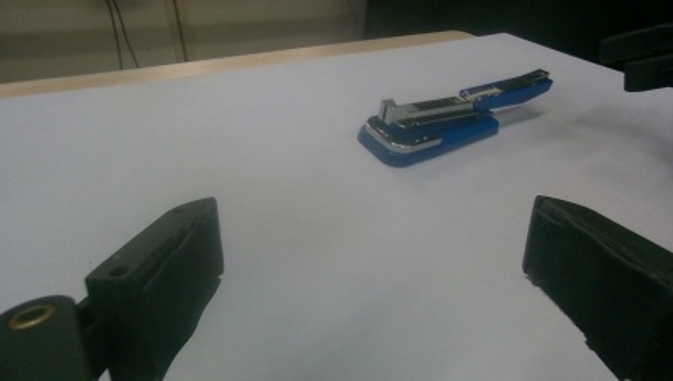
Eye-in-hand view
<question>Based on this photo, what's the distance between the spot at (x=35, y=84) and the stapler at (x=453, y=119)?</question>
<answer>Roughly 43.4 centimetres in a straight line.</answer>
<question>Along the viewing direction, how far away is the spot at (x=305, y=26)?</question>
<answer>157.2 centimetres.</answer>
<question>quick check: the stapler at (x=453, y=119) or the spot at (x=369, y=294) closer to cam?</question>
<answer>The spot at (x=369, y=294) is closer to the camera.</answer>
